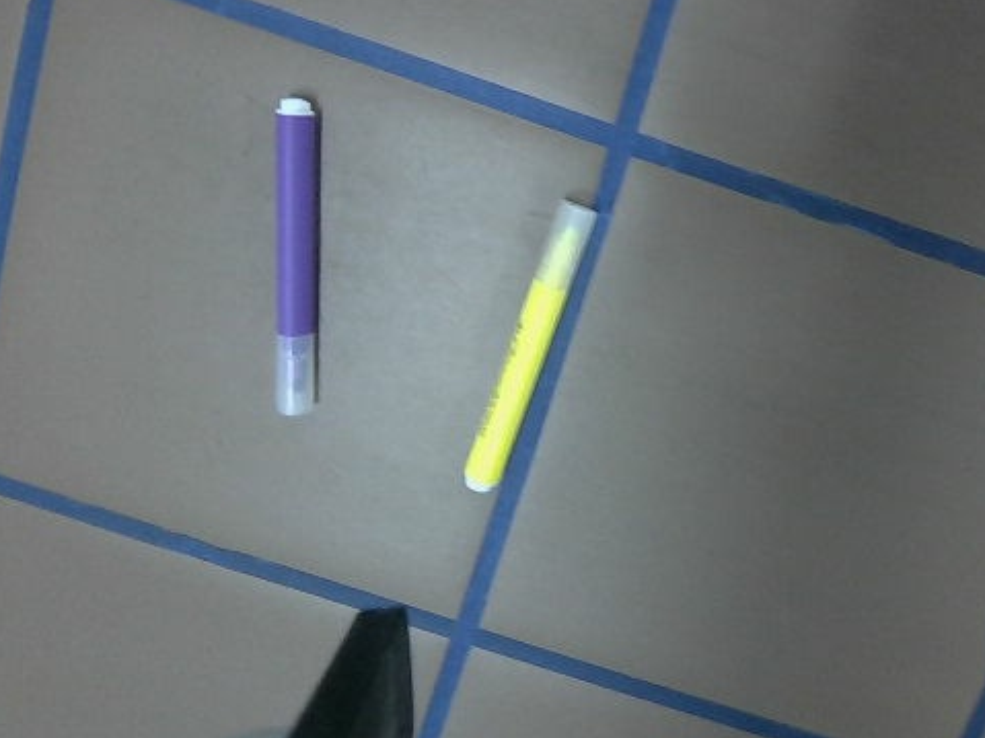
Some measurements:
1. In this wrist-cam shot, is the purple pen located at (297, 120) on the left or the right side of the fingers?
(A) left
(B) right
A
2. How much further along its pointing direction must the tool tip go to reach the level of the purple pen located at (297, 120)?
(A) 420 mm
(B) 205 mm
B
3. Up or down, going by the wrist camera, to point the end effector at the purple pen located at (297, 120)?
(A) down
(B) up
B
